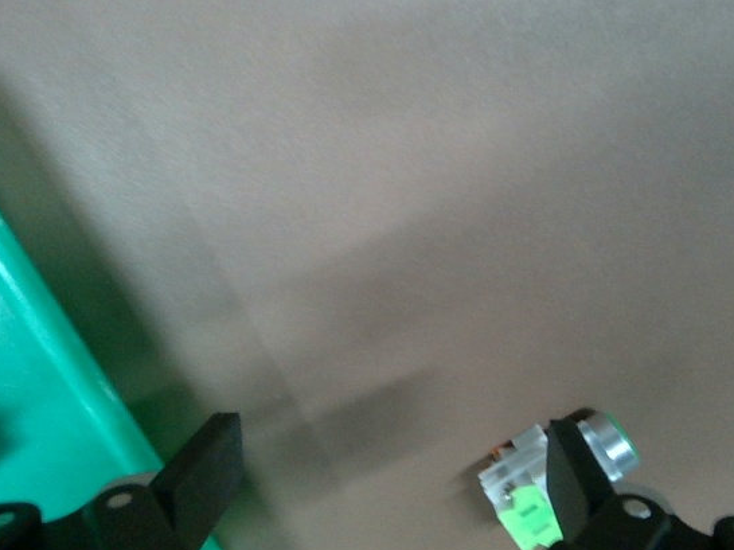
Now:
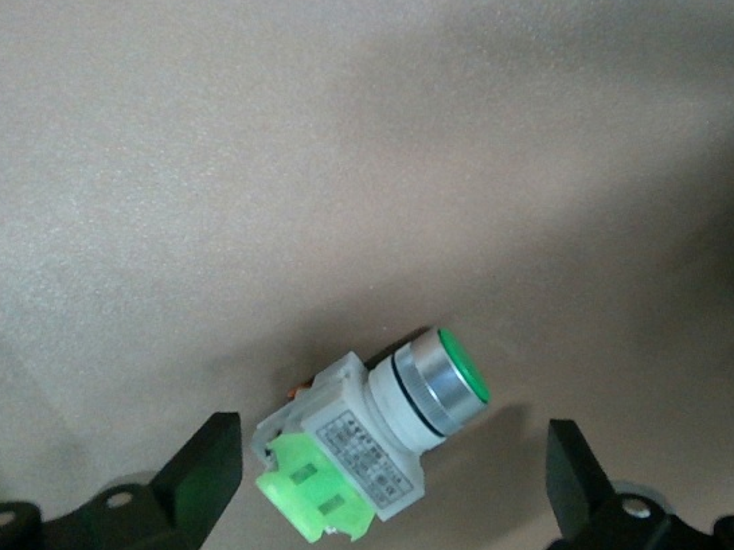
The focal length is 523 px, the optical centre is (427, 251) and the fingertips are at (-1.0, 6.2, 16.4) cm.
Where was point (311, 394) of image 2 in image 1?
[522, 457]
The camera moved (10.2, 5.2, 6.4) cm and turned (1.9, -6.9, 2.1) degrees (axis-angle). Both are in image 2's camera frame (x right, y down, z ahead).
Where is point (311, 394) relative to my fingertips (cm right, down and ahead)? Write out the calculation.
Match in image 1: (522, 457)
Lens distortion: small
Corrected for the turn = (522, 457) rotated by (-1.9, 6.9, -2.1) degrees = (599, 479)
Disparity in x = 599 - 311 = 288 px
Pixels from centre = 599 - 427 = 172 px
Depth = (focal length * move right - pixels from centre * move ahead) / disparity = (523 * 10.2 - 172 * 6.4) / 288 = (5334.6 - 1100.8) / 288 = 4233.8 / 288 = 14.7 cm
Right of the camera = (x - centre x) * depth / focal length = (311 - 427) * 14.7 / 523 = -3.3 cm
Down from the camera = (y - centre y) * depth / focal length = (394 - 251) * 14.7 / 523 = 4.0 cm
Offset = (right, down, depth) - fingertips = (-3.3, 4.0, 14.7) - (-1.0, 6.2, 16.4) = (-2.3, -2.2, -1.7) cm
Between the fingers? no
